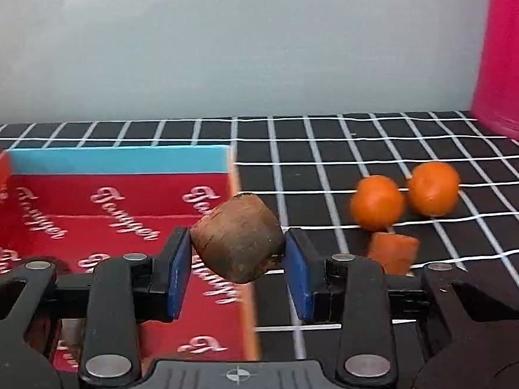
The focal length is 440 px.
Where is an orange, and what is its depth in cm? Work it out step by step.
Position in the image: (375, 203)
Endpoints: (365, 229), (389, 178)
Apparent size = √((389 - 365)² + (229 - 178)²) = 56 px
Physical size ≈ 3.9 cm
Distance = focal length × physical size / apparent size = 440 × 3.9 / 56 = 30.6 cm
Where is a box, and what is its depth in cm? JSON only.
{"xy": [79, 208], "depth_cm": 31.6}
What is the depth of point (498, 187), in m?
0.35
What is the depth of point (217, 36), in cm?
49.2
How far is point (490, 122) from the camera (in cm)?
45.2
